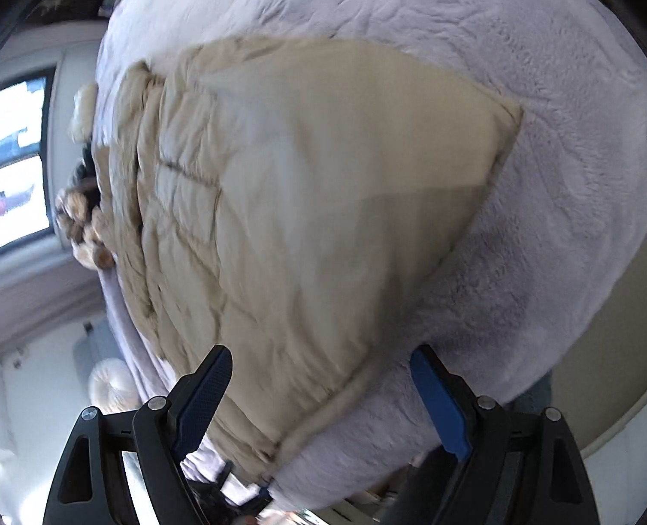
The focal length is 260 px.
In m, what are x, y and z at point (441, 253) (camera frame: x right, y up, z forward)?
(0.042, 0.004, 0.087)

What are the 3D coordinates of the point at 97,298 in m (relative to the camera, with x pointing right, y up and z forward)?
(-2.019, -0.281, 1.693)

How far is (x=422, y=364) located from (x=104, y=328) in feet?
6.925

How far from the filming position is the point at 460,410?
5.9 cm

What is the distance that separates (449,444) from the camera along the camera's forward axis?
2.32 inches

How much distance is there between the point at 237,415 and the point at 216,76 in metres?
0.240

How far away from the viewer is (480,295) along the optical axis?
80mm

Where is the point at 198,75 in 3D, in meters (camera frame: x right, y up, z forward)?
(-0.071, 0.110, 0.111)

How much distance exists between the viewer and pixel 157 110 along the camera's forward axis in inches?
6.62

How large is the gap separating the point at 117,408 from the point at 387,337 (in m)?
1.563

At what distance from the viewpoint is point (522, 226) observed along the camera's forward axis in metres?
0.063

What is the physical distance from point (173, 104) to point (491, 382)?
0.243 m

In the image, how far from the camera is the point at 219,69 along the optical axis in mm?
101

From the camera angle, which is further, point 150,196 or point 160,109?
point 150,196

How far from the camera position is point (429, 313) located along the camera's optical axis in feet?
0.309

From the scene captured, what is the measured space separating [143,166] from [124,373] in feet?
4.747

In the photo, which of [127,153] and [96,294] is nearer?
[127,153]

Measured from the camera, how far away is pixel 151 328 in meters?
0.412

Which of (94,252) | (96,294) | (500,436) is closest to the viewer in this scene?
(500,436)

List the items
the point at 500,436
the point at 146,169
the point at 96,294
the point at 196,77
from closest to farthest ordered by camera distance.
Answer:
the point at 500,436
the point at 196,77
the point at 146,169
the point at 96,294

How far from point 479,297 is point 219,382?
10.4 centimetres

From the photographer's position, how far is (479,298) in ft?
0.264

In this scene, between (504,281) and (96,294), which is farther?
(96,294)
